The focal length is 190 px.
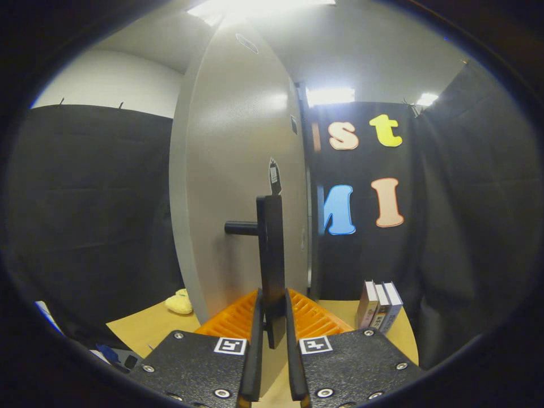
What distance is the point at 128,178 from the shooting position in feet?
2.917

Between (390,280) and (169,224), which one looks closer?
(390,280)

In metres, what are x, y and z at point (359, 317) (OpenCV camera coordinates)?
(0.278, 0.410, 0.437)

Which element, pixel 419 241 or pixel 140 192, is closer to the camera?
pixel 419 241

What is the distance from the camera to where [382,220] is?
31.18 inches

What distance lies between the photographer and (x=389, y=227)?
771mm

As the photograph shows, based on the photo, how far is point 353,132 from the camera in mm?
925

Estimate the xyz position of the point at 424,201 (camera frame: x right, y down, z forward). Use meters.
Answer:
(0.735, -0.024, 0.678)

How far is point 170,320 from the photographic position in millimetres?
564

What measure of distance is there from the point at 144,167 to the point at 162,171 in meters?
0.148

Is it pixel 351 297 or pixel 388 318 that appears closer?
pixel 388 318

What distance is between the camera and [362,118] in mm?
907

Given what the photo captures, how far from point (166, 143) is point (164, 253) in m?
0.904

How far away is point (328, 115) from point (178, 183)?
117.0 cm

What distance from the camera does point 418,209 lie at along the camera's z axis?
2.291 ft

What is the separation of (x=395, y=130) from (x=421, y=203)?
487 millimetres

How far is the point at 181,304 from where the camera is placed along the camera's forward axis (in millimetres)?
622
